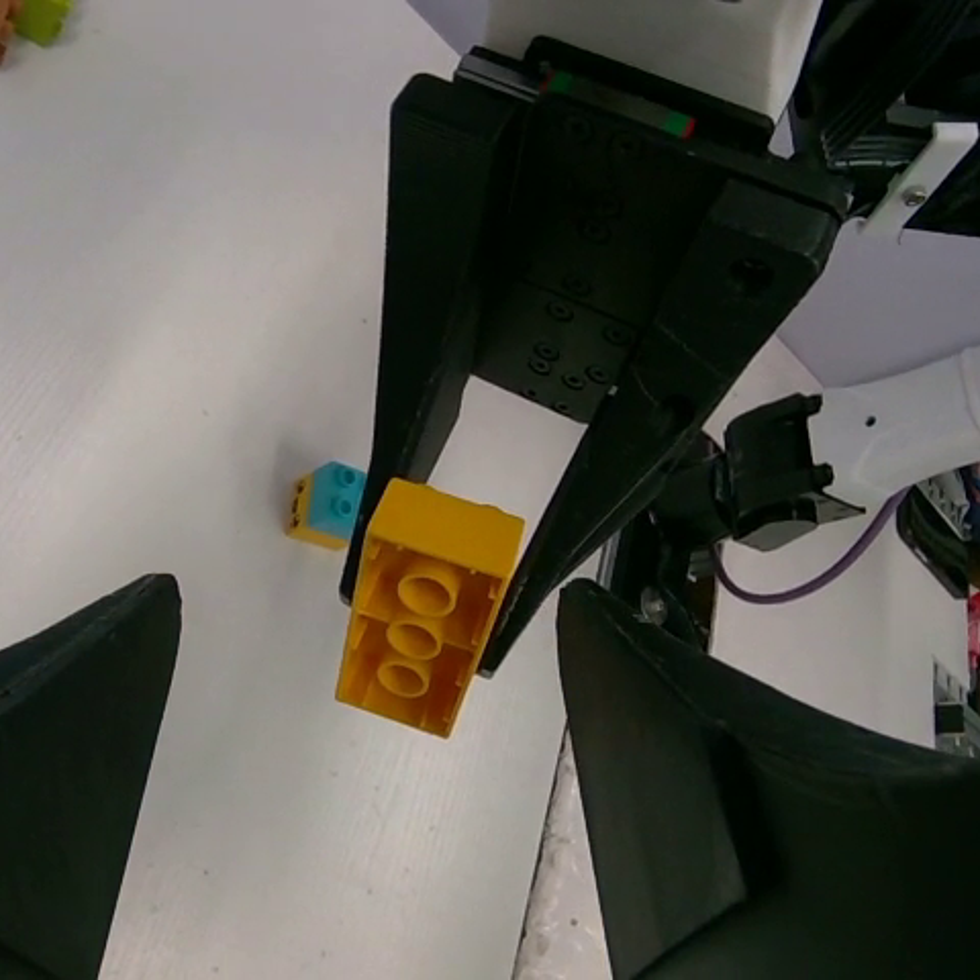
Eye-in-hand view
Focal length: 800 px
Prompt: How broad is the orange-yellow brick at [437, 560]? No need to be exact. Say it as you would aloud.
Response: Thirty-one millimetres

